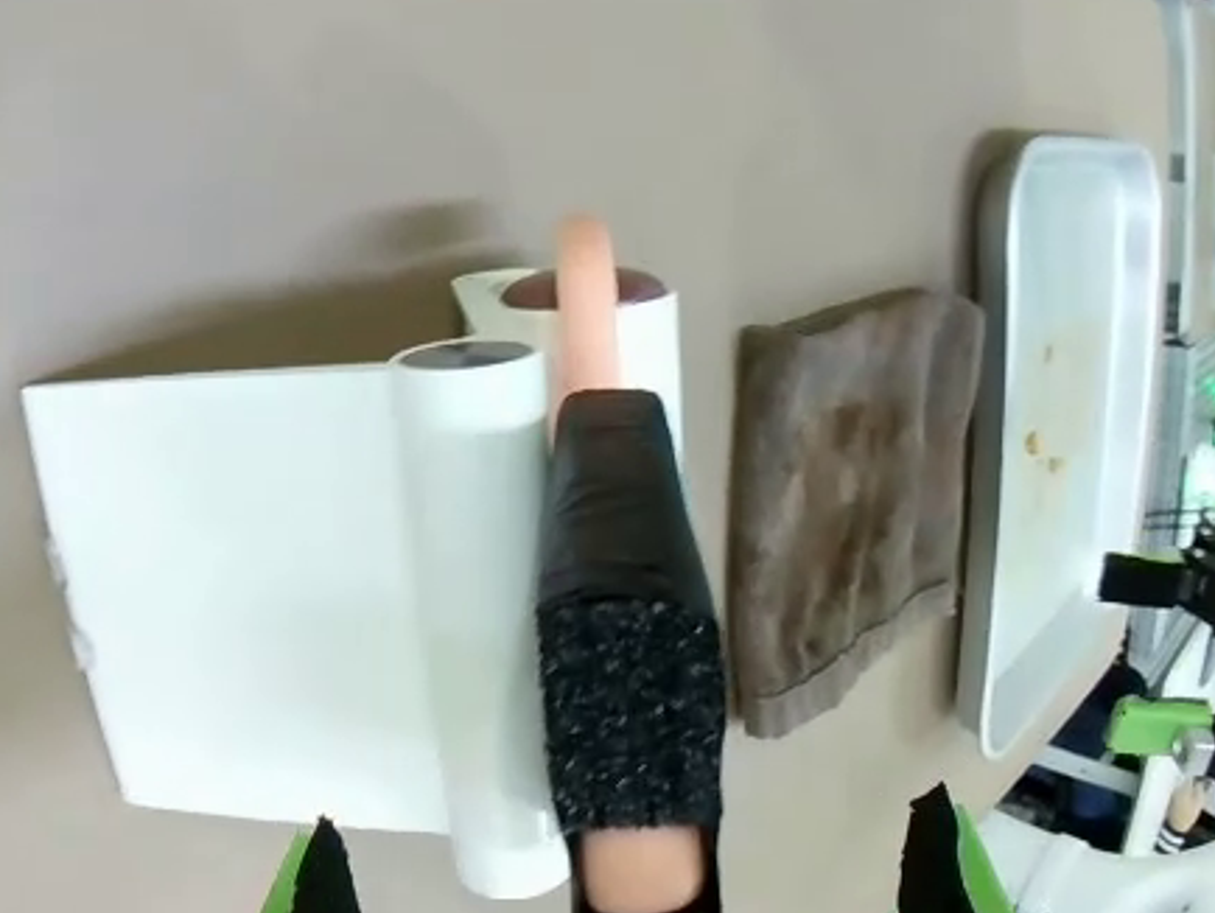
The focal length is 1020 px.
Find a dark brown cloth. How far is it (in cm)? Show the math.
Position in the image: (855, 390)
Edge pixels: (841, 697), (862, 300)
Span in the image = √((862 - 841)² + (697 - 300)²) = 398 px
Real span ≈ 16.5 cm
Distance = focal length · real span / span in the image = 1020 · 16.5 / 398 = 42.3 cm
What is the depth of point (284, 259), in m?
0.23
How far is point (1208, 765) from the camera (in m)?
0.30
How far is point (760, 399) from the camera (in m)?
0.35
